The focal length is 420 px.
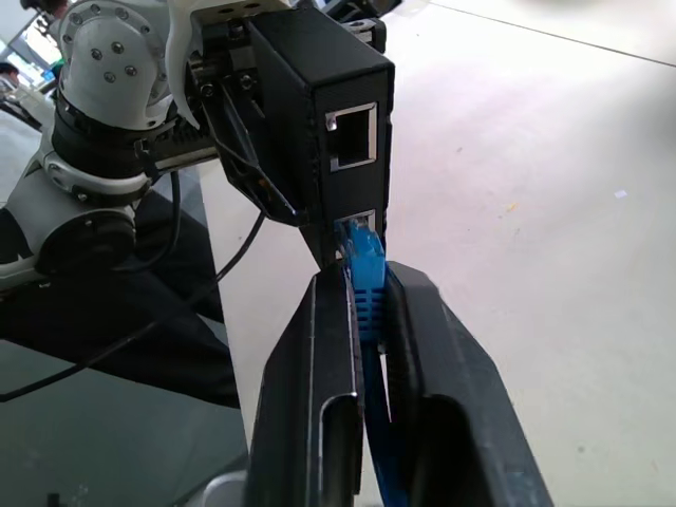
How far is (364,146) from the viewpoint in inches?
3.88

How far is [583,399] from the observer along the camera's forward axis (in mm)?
199

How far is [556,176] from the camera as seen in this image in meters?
0.282

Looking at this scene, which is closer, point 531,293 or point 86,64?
point 86,64

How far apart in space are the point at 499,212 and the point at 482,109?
0.128 metres

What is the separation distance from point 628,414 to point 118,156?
0.289m

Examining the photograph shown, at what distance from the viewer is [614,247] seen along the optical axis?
232mm

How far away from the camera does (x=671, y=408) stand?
179mm

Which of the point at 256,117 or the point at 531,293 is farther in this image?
the point at 531,293

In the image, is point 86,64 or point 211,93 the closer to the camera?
point 211,93

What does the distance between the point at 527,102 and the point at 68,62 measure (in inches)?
12.75

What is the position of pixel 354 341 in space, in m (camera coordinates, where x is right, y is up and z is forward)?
(0.003, -0.014, 0.066)

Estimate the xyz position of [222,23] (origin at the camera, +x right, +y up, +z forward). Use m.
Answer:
(-0.034, 0.071, 0.127)

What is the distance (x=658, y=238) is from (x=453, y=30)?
0.375 m

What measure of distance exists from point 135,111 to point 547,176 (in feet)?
0.854

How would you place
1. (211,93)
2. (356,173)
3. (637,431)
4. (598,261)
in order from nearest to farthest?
(356,173) < (211,93) < (637,431) < (598,261)

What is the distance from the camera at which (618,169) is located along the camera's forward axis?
0.259m

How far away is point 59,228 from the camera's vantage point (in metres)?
0.248

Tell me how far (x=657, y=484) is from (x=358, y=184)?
180mm

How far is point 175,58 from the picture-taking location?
0.466 feet

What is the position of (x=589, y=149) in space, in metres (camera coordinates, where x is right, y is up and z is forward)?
(0.175, 0.071, 0.281)

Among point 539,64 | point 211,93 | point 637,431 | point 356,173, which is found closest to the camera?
point 356,173

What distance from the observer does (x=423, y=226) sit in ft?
1.061
